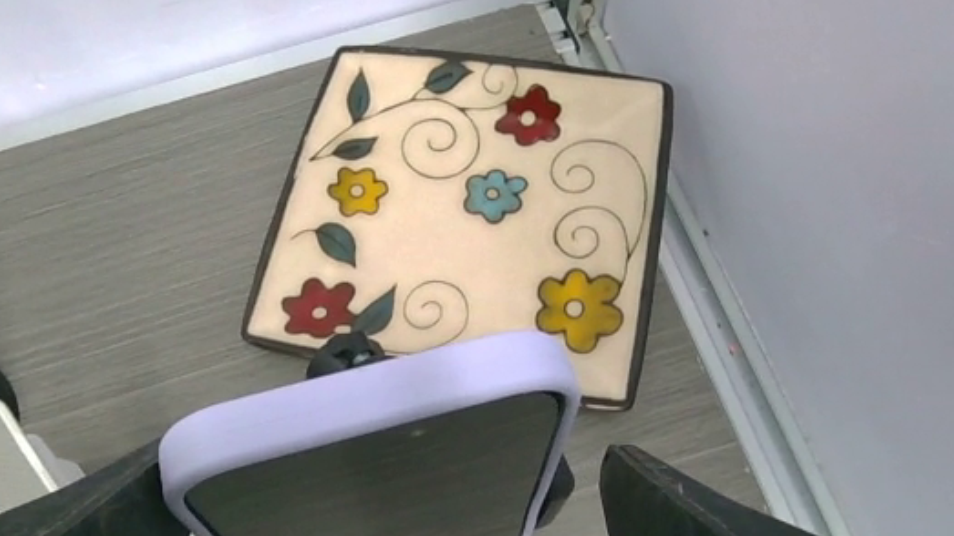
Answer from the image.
Determine the left-right offset of the phone from the fingertips. left by 0.5 cm
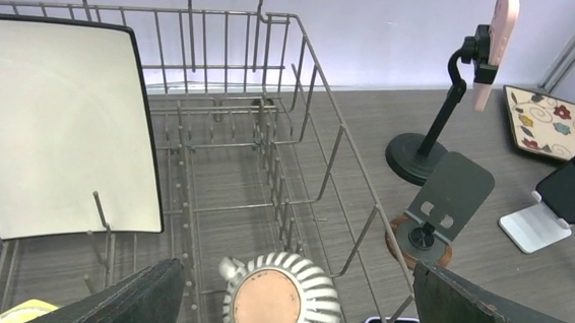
Determine the left-right offset of the pink-cased phone from the fingertips. right by 21.9 cm
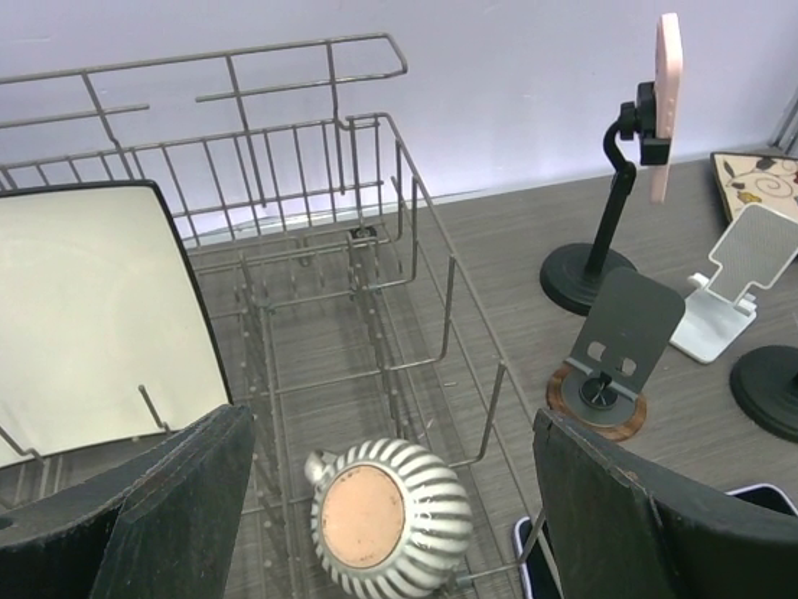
Determine the left-right offset of the pink phone from the fingertips. right by 20.1 cm
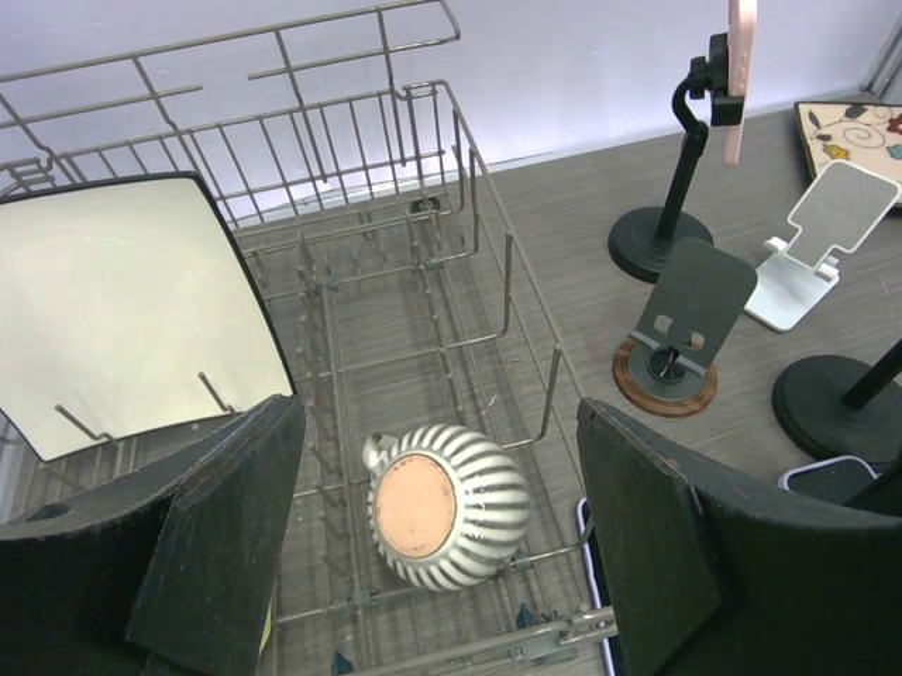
Determine the left-right offset of the pink phone from the fingertips. right by 21.2 cm
